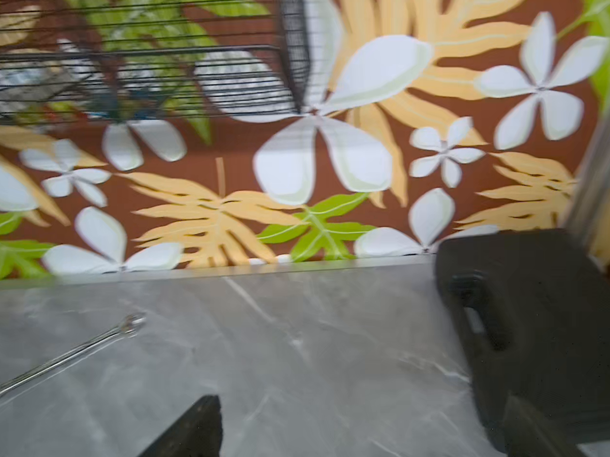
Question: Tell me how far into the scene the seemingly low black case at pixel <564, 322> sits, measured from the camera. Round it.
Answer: 30 cm.

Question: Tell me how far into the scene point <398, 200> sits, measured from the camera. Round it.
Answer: 47 cm.

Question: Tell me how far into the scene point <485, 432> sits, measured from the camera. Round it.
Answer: 31 cm.

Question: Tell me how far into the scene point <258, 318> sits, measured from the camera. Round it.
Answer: 47 cm.

